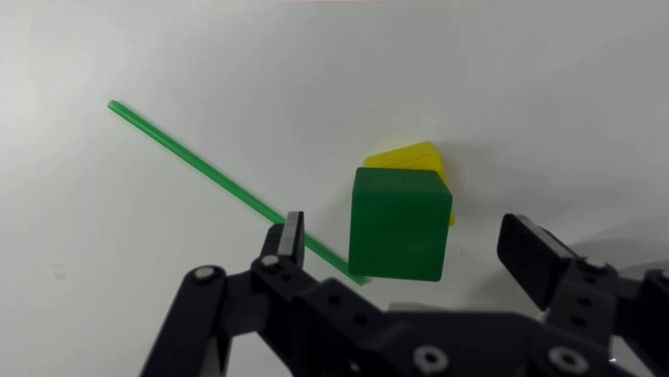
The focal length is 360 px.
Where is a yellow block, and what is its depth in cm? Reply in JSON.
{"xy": [414, 157], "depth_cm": 22.8}
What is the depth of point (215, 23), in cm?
25.7
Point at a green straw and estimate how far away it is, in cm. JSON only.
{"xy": [117, 108], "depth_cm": 28.2}
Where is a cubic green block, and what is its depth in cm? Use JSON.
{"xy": [403, 198], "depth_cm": 17.9}
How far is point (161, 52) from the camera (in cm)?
26.8
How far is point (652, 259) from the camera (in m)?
0.27
